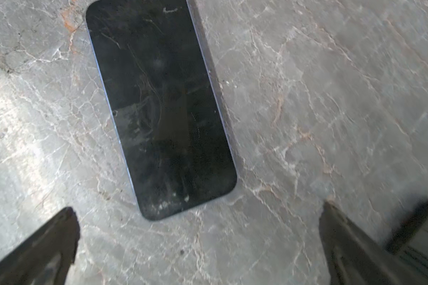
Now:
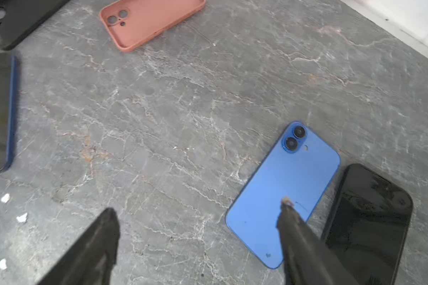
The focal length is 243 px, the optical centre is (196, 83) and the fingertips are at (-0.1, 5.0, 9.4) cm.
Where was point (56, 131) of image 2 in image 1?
out of view
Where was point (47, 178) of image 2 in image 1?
out of view
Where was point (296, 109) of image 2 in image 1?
[408, 99]
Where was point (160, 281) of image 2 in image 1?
[122, 245]
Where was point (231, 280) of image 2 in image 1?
[219, 284]
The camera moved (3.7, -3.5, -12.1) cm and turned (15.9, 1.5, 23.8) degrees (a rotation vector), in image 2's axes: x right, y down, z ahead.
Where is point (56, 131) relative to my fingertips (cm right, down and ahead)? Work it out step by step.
In image 1: out of view, so can't triangulate
Depth by eye ≈ 29.9 cm
Right of the camera ≈ -17.3 cm
Down from the camera ≈ 5.6 cm
From the fingertips = (right, down, depth) - fingertips = (-17.3, 5.6, 29.9) - (-0.1, 5.0, 9.4) = (-17.2, 0.6, 20.5) cm
Is that point where the fingertips would close? no
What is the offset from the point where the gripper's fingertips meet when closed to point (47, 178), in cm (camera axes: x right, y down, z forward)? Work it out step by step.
In image 1: out of view, so can't triangulate
Depth by eye ≈ 28.0 cm
Right of the camera ≈ -17.4 cm
Down from the camera ≈ 10.3 cm
From the fingertips = (right, down, depth) - fingertips = (-17.4, 10.3, 28.0) - (-0.1, 5.0, 9.4) = (-17.3, 5.3, 18.6) cm
Is that point where the fingertips would close? no
